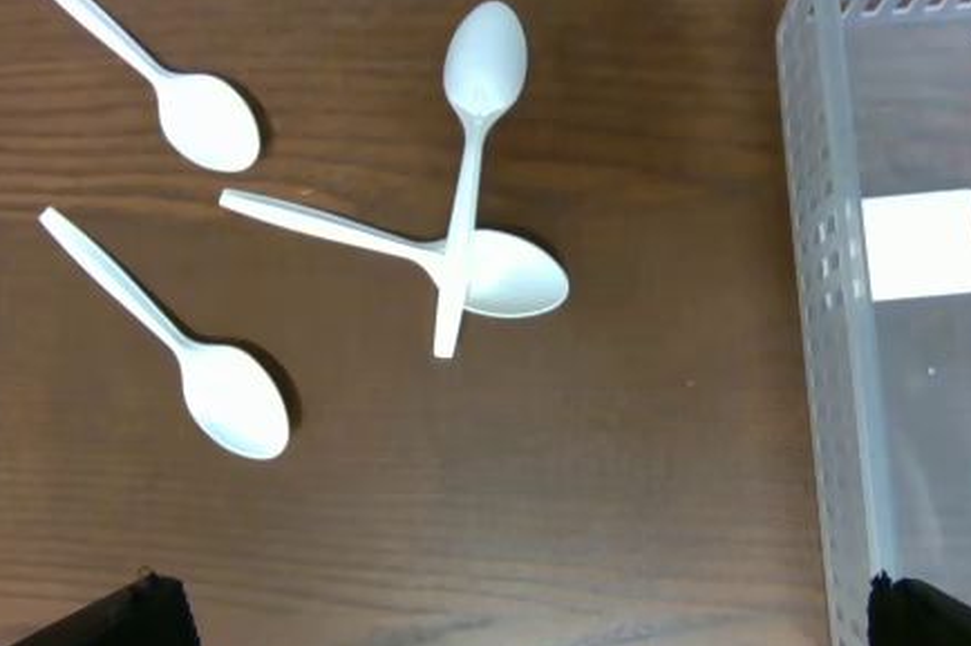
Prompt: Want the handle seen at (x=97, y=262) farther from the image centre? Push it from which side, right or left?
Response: right

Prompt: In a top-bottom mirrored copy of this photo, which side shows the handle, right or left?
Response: left

